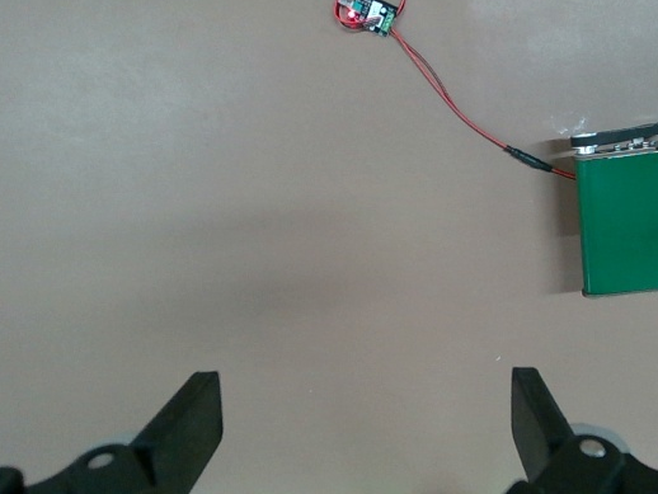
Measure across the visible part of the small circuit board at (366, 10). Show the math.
Actual size ≈ 4.8 cm
Endpoints: (352, 4), (391, 22)
Size in pixels = √((391 − 352)² + (22 − 4)²) = 43 px
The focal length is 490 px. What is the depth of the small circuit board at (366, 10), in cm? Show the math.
Distance = focal length × actual size / size in pixels = 490 × 4.8 / 43 = 54.7 cm
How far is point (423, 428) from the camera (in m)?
0.648
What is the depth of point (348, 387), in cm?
64.1
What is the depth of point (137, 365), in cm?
64.7
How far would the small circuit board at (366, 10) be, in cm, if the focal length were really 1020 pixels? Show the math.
Distance = focal length × actual size / size in pixels = 1020 × 4.8 / 43 = 113.9 cm
